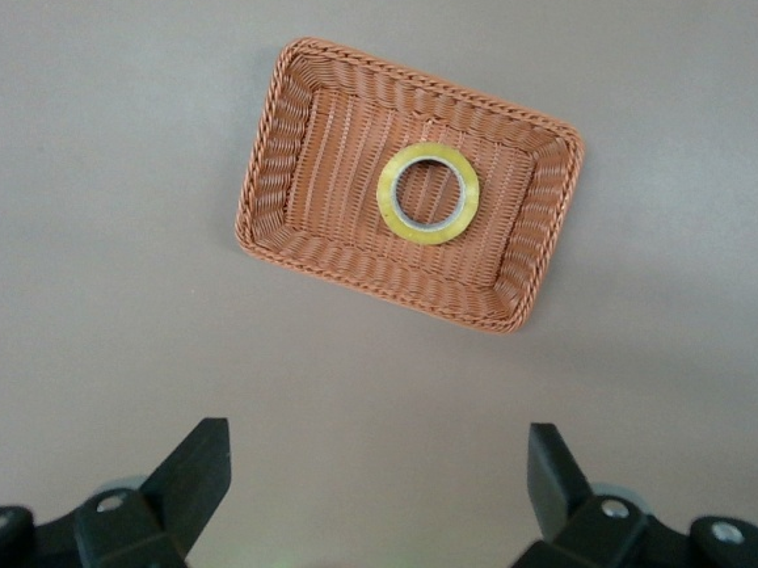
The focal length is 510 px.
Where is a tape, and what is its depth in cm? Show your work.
Position in the image: (405, 227)
Opposite edges: (379, 177), (476, 209)
Size in pixels = sqrt((476 - 379)^2 + (209 - 177)^2) = 102 px
Actual size: about 11.3 cm
Distance = focal length * actual size / size in pixels = 510 * 11.3 / 102 = 56.5 cm
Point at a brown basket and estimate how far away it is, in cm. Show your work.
Position in the image: (345, 108)
Opposite edges: (258, 138), (557, 235)
Size in pixels = sqrt((557 - 258)^2 + (235 - 138)^2) = 314 px
Actual size: about 34.2 cm
Distance = focal length * actual size / size in pixels = 510 * 34.2 / 314 = 55.5 cm
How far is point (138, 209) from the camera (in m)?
0.62
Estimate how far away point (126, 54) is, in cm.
59.6
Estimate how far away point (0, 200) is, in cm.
62.4
